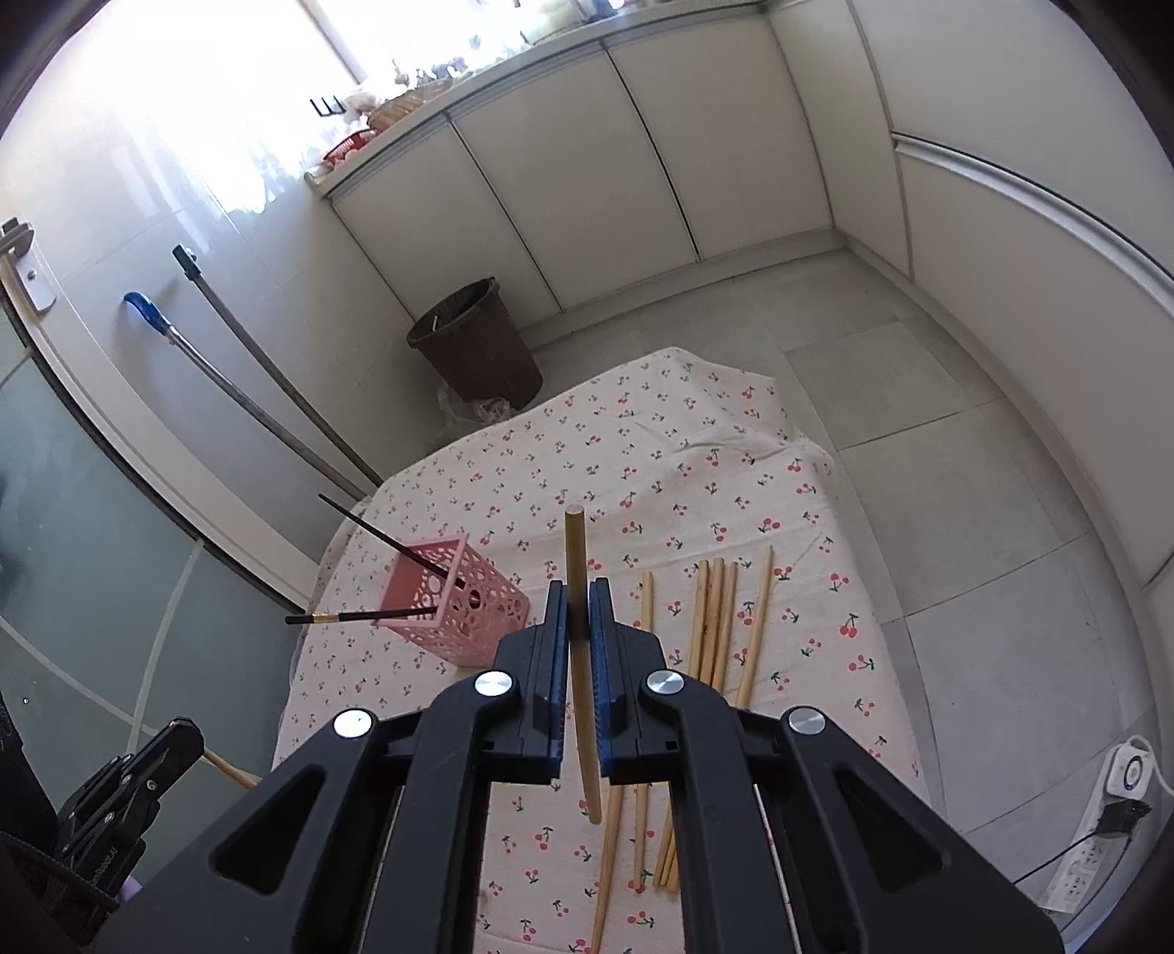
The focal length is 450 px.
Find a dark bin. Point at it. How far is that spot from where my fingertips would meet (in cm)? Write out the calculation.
Where the fingertips would meet: pixel (582, 609), depth ≈ 12.9 cm
Dark bin: pixel (470, 339), depth ≈ 95.1 cm
Forward = object depth - fingertip depth = 95.1 - 12.9 = 82.2 cm
Right of the fingertips ≈ -24.2 cm
Down from the fingertips ≈ -35.9 cm
Total distance = sqrt(forward^2 + right^2 + down^2) = sqrt(82.2^2 + (-24.2)^2 + (-35.9)^2) = 92.9 cm
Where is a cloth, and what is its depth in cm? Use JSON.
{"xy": [682, 455], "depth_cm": 40.8}
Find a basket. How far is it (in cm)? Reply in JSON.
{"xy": [470, 621], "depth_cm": 31.1}
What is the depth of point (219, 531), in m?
0.445
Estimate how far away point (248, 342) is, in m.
0.565
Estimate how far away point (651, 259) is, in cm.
106.7
